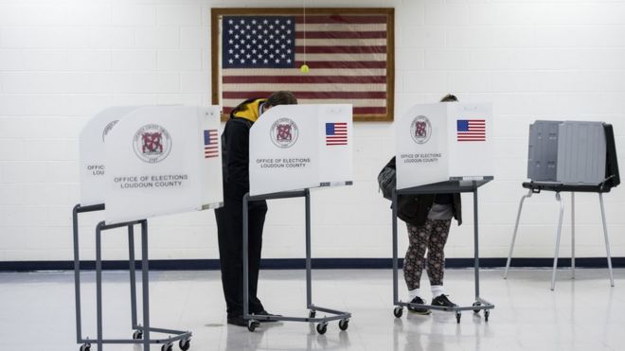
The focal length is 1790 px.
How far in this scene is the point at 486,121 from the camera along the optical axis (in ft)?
32.2

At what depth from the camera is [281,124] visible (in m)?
9.12

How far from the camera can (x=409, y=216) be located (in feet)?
34.0

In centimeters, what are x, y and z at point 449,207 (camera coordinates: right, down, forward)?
(80, 19, 1045)

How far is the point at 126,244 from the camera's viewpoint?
14.1 metres

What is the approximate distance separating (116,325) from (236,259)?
80cm

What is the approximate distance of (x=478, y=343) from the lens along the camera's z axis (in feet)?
29.7

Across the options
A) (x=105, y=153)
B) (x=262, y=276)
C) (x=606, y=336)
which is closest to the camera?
(x=105, y=153)

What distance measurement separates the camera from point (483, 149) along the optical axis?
384 inches

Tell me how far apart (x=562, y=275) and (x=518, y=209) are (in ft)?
2.27

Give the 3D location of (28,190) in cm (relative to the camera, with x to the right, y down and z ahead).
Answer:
(-222, 12, 1402)

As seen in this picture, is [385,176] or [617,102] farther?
[617,102]

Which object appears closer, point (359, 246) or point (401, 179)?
point (401, 179)

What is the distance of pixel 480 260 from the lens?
14.2m

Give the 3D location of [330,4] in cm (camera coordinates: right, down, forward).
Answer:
(14, -134, 1402)

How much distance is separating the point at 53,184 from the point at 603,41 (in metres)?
4.49

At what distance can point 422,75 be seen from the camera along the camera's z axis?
1412 cm

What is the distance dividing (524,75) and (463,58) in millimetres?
502

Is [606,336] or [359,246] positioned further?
[359,246]

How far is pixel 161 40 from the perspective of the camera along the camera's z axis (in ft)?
45.9

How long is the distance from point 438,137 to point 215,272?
452 cm

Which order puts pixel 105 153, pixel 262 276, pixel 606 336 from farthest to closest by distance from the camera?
pixel 262 276 > pixel 606 336 > pixel 105 153

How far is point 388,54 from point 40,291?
3465 mm
